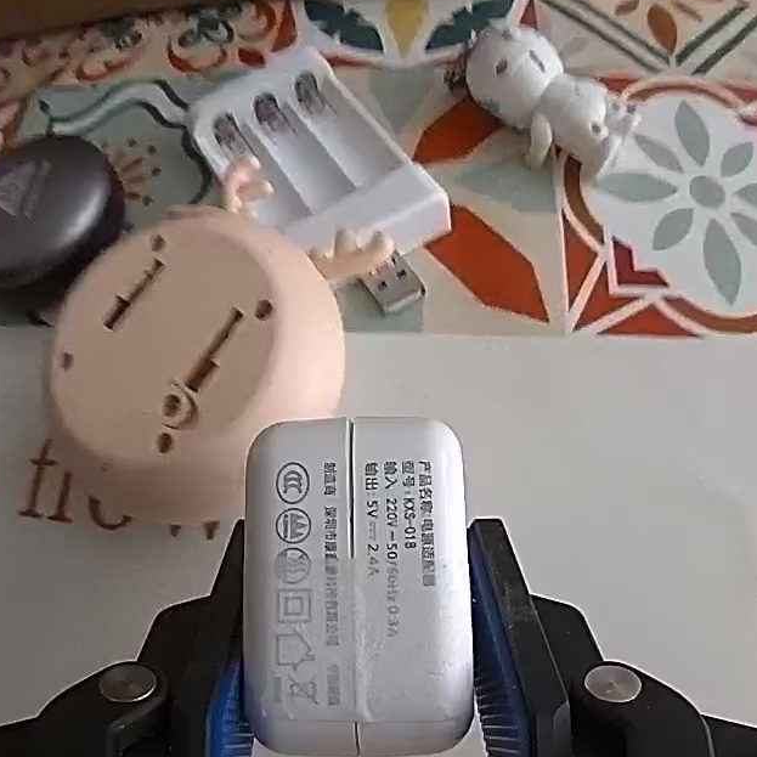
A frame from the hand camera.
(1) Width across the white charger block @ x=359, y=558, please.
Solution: 2.7 centimetres
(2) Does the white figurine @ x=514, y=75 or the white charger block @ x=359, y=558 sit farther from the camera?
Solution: The white figurine
